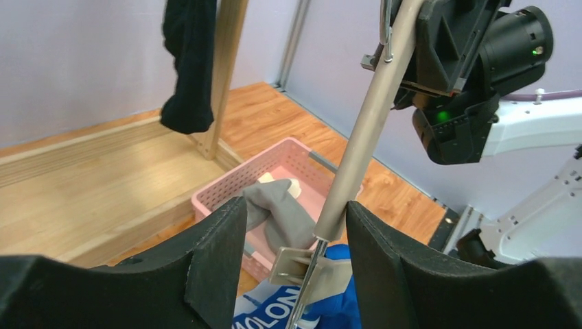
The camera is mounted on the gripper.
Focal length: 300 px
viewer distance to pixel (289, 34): 97.6 centimeters
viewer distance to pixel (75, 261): 40.3 centimeters
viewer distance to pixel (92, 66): 57.7 centimeters
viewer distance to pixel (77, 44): 53.7 centimeters
